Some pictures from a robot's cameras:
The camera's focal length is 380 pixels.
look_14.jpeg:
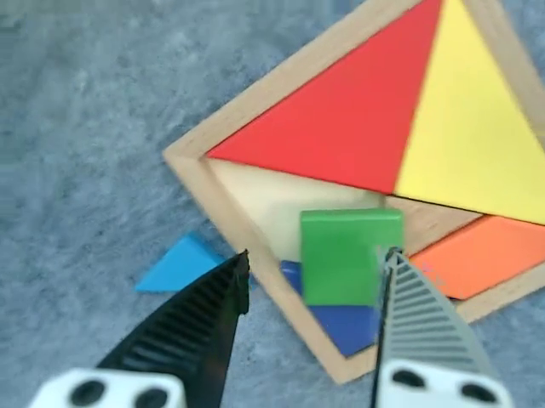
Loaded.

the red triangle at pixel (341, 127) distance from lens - 13 cm
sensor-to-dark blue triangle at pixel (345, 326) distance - 15 cm
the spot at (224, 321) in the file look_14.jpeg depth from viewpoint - 10 cm
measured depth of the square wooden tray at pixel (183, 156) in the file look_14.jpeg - 14 cm
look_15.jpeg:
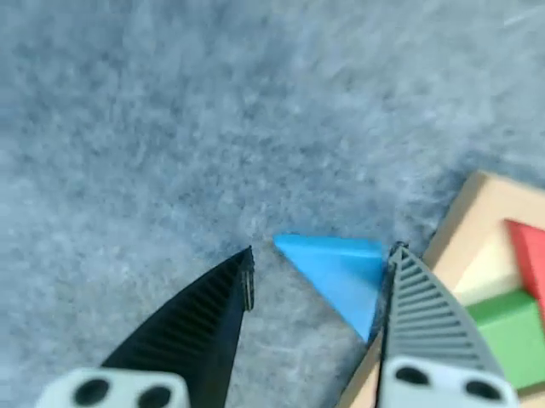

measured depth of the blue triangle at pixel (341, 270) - 11 cm
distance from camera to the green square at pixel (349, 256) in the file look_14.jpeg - 14 cm
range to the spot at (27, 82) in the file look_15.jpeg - 10 cm
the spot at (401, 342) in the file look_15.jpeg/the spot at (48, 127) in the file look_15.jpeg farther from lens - the spot at (48, 127) in the file look_15.jpeg
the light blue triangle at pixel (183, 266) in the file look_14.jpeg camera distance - 15 cm
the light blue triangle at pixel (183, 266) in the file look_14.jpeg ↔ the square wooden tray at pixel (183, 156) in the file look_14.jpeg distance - 4 cm
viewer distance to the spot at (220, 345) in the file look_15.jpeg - 10 cm
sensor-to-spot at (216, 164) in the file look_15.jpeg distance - 11 cm
